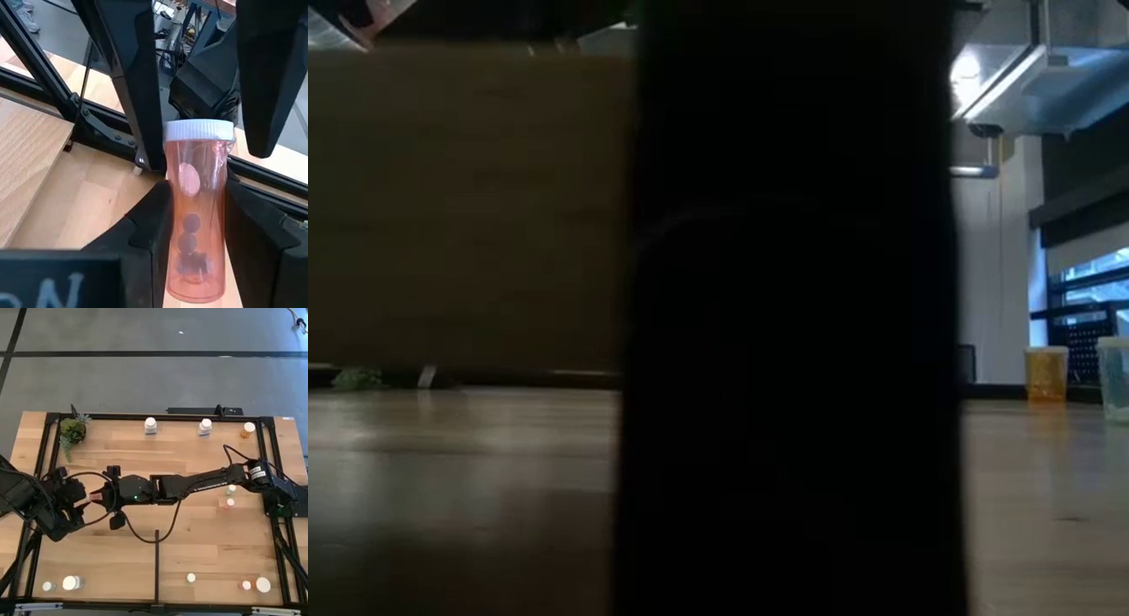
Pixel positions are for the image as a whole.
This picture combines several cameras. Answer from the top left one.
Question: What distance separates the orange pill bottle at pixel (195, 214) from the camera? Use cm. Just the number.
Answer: 9.3

